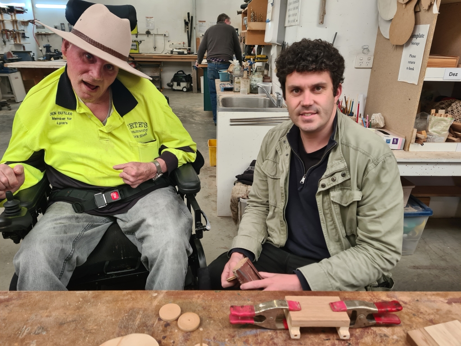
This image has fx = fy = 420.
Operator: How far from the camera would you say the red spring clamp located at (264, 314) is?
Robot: Approximately 0.88 m.
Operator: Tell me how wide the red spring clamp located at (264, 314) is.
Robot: Approximately 0.05 m.
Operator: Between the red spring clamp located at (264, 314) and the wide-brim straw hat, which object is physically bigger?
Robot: The wide-brim straw hat.
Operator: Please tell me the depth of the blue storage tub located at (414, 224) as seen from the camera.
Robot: Approximately 2.00 m.
